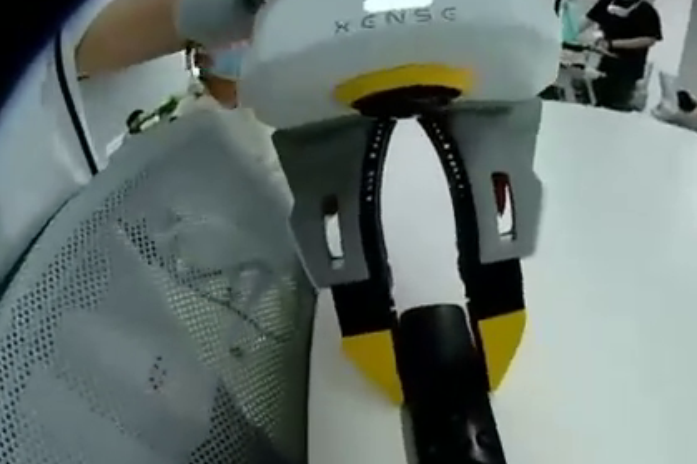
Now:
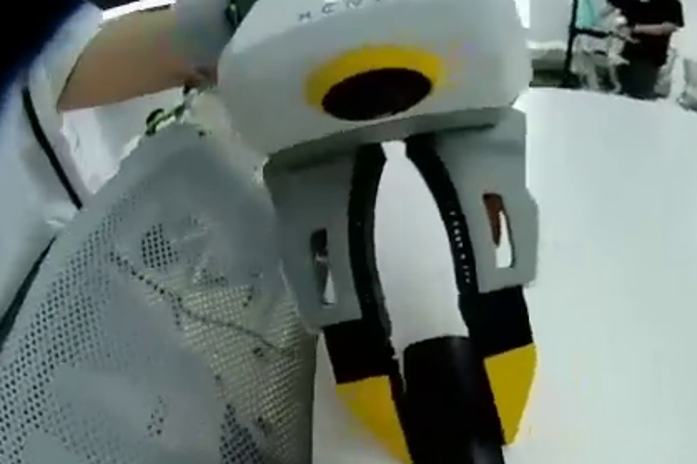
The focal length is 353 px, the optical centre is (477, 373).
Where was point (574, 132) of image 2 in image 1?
[556, 139]
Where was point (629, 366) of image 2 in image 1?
[606, 338]
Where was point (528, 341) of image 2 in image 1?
[520, 307]
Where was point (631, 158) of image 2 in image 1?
[608, 164]
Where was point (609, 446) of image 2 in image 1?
[591, 404]
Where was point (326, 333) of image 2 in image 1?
[334, 291]
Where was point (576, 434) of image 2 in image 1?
[560, 393]
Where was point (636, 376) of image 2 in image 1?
[613, 346]
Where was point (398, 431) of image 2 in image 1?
[397, 382]
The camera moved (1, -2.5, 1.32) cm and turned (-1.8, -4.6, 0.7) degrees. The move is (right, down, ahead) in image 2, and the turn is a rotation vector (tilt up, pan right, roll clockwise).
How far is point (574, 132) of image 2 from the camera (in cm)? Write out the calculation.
Same point in image 1: (556, 139)
Lens distortion: too large to triangulate
Estimated depth ≈ 37.6 cm
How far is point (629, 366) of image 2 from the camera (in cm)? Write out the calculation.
Same point in image 1: (606, 338)
Lens distortion: too large to triangulate
Estimated depth ≈ 18.2 cm
